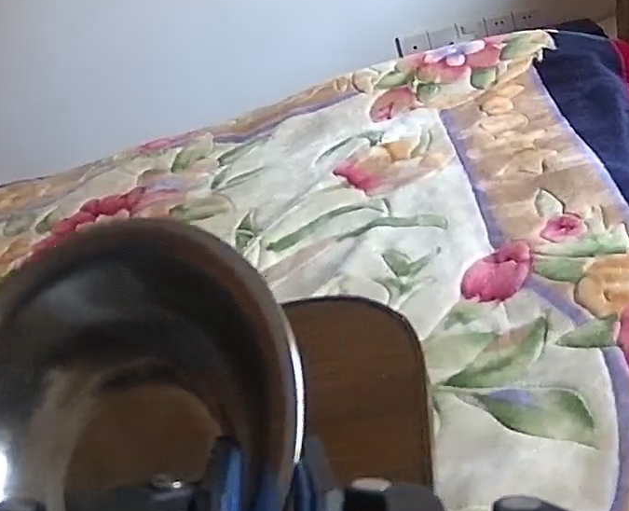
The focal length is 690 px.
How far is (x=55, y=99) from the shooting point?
1960 millimetres

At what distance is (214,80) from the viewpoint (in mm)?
1930

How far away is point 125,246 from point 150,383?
4.1 cm

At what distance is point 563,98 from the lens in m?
0.929

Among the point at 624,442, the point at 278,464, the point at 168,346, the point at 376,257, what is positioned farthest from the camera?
the point at 376,257

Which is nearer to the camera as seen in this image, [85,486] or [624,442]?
[85,486]

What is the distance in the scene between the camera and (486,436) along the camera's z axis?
0.513 meters

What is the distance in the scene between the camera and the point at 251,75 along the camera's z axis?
191.9 centimetres

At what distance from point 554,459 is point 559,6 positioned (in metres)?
1.630

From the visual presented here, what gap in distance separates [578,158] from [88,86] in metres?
1.557

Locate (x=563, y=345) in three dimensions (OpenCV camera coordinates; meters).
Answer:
(0.211, 0.074, 0.558)

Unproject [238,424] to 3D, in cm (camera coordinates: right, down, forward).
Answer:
(-1.8, 4.0, 16.1)

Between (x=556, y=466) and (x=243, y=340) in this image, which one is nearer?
(x=243, y=340)

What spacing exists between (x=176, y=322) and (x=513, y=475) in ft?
1.233

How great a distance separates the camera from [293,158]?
1025mm

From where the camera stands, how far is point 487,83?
101.8 cm

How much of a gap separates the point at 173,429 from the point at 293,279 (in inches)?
23.07

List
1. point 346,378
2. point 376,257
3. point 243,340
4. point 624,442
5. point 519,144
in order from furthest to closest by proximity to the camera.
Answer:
point 519,144
point 376,257
point 624,442
point 346,378
point 243,340

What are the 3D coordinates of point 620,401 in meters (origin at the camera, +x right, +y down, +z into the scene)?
(0.235, 0.108, 0.487)

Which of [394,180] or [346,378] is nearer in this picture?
[346,378]

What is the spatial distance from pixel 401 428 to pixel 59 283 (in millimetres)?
107

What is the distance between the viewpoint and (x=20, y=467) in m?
0.188

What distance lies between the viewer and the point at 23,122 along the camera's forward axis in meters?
1.998
